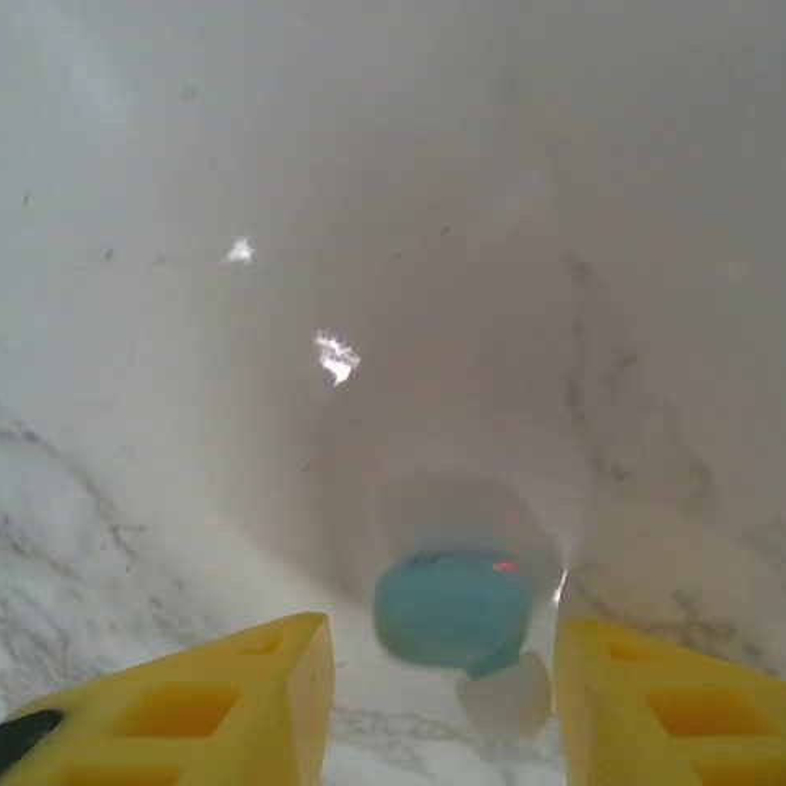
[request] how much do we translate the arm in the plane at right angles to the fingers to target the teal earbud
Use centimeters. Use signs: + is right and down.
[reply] +0.1, -0.7
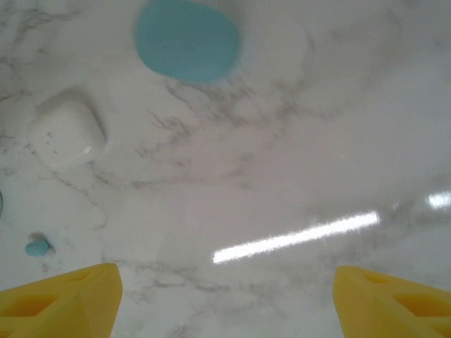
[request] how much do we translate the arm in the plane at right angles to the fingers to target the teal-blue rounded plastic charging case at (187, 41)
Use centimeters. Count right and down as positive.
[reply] -2.2, -7.0
